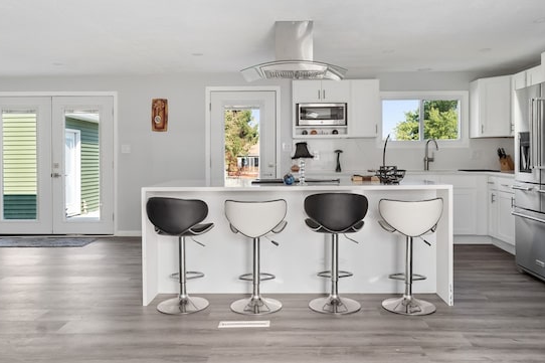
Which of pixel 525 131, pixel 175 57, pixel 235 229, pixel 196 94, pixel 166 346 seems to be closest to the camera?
pixel 166 346

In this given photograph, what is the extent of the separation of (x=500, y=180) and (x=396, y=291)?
262 cm

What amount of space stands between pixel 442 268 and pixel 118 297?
2.64m

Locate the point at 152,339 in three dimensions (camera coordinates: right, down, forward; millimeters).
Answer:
(-747, 982, 3049)

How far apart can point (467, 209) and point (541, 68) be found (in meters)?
1.94

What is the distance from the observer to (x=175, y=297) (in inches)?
158

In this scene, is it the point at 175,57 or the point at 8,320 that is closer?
the point at 8,320

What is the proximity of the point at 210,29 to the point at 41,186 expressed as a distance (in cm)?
410

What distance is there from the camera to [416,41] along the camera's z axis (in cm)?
522

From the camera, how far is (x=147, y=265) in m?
3.84

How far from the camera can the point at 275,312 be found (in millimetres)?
3562

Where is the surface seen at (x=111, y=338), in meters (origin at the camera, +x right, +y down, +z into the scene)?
(-1.01, 0.98, 3.06)

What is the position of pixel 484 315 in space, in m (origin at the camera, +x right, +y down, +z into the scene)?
(1.51, 0.95, 3.48)

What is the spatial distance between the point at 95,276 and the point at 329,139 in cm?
368

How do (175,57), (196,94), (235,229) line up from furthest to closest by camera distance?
(196,94), (175,57), (235,229)

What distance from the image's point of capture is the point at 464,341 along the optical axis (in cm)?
297

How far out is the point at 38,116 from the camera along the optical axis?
7.26 metres

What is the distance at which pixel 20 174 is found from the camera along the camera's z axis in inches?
287

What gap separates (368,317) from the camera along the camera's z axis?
344cm

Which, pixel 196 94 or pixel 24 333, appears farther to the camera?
pixel 196 94

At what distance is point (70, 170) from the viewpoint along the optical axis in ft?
23.8

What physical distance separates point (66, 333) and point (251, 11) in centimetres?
282

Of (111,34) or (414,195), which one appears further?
(111,34)
